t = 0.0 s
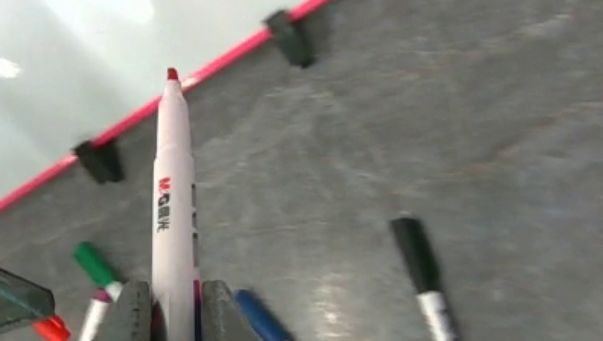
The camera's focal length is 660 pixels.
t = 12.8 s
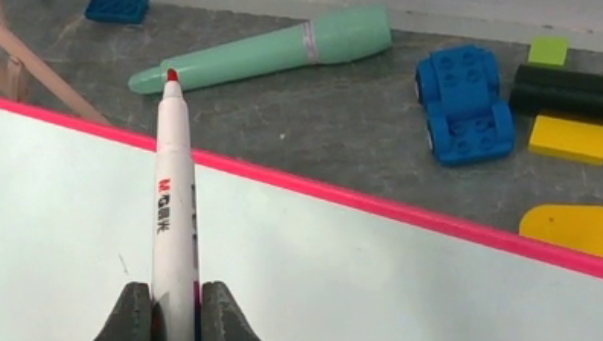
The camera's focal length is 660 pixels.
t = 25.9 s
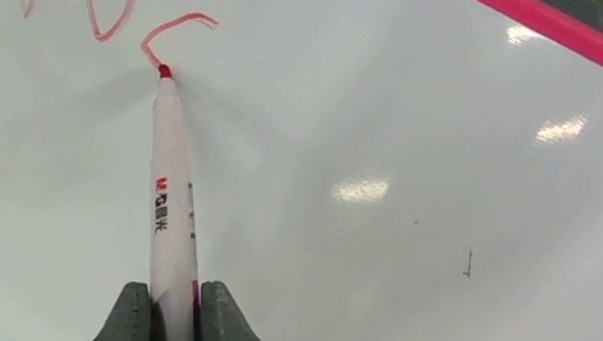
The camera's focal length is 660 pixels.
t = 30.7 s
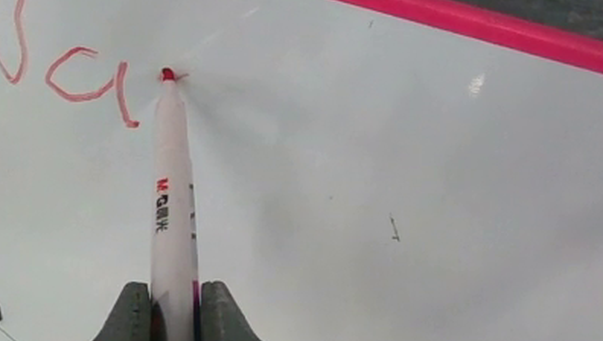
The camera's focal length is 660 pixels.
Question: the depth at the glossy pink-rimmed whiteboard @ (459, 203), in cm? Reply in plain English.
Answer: It's about 20.0 centimeters away.

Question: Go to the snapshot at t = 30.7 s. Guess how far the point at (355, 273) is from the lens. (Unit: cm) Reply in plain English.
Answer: Its depth is about 22.5 centimeters.

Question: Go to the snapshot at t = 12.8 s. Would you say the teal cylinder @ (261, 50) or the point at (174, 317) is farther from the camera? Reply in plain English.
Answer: That would be the teal cylinder @ (261, 50).

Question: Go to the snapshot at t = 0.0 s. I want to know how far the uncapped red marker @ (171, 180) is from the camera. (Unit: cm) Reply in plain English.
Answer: 15.1 centimeters from the camera.

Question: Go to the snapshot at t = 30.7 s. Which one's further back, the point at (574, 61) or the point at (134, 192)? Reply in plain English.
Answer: That's the point at (134, 192).

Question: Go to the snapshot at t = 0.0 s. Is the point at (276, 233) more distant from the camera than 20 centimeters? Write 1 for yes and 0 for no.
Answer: 1

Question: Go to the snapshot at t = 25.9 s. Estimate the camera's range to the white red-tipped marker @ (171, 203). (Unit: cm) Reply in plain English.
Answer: Approximately 14.4 centimeters.

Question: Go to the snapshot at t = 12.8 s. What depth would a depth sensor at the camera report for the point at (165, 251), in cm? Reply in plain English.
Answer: I'd say 13.6 centimeters.

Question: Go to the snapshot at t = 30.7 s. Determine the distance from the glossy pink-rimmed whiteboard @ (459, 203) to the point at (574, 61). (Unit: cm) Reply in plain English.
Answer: Just about 5.0 centimeters.

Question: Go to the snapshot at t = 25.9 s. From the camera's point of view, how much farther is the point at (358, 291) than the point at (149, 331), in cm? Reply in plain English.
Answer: 11.2 centimeters farther.

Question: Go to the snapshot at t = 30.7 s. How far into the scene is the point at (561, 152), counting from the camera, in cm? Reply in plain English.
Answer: Looks like 18.4 centimeters.

